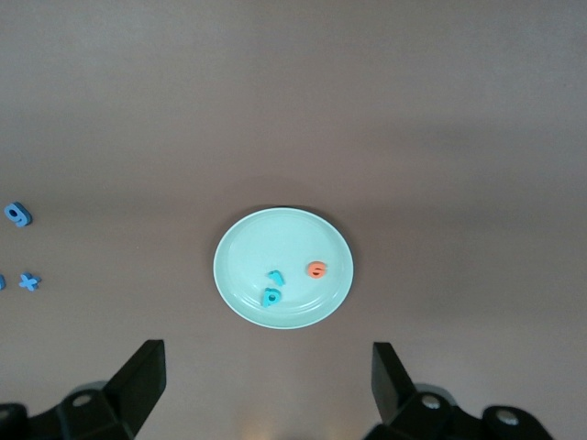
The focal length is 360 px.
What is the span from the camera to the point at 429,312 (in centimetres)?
55.5

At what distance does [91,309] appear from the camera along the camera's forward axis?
569 mm

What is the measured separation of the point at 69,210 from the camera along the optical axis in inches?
19.74

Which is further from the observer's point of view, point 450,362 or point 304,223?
point 450,362

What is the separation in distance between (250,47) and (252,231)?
0.236 meters

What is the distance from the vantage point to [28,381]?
2.084ft

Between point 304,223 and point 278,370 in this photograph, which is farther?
point 278,370

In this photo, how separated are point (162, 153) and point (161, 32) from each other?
144mm

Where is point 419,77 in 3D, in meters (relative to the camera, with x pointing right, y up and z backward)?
(0.149, 0.173, -0.424)

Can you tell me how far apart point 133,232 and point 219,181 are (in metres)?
0.154

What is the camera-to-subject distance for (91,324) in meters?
0.581

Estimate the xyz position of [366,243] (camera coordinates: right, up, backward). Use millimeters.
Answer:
(102, -32, -512)

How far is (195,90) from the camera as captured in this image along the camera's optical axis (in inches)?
17.14

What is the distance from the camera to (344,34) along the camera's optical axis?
16.07 inches

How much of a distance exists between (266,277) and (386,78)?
317mm

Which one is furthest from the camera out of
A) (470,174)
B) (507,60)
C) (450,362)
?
(450,362)

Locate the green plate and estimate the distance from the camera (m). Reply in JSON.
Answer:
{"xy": [248, 252], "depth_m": 0.517}

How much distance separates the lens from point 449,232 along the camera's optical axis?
0.502 m
